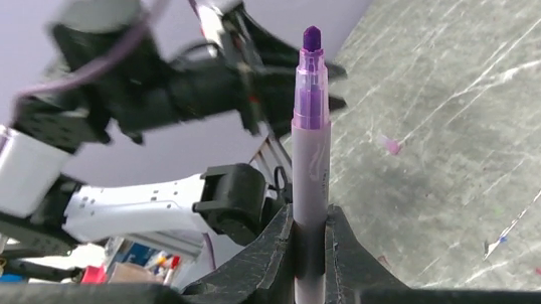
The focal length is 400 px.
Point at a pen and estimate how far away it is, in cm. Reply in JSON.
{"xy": [312, 124], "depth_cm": 10.8}
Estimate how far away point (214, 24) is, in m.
0.400
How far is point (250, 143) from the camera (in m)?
0.796
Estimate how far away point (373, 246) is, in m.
0.442
